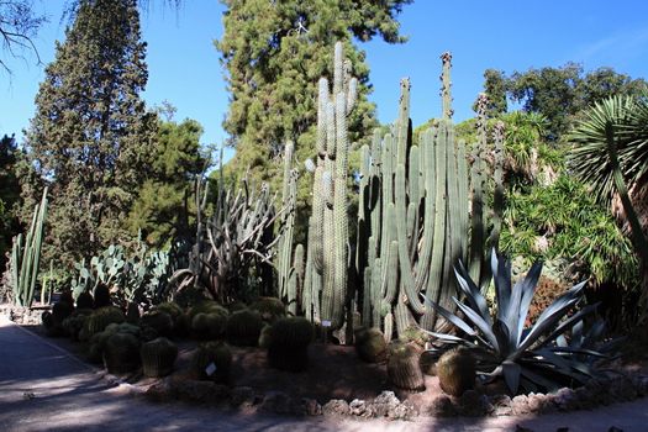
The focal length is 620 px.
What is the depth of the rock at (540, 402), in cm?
623.8
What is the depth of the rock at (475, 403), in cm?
621.5
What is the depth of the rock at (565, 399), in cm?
632.2
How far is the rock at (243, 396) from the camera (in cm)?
627.7
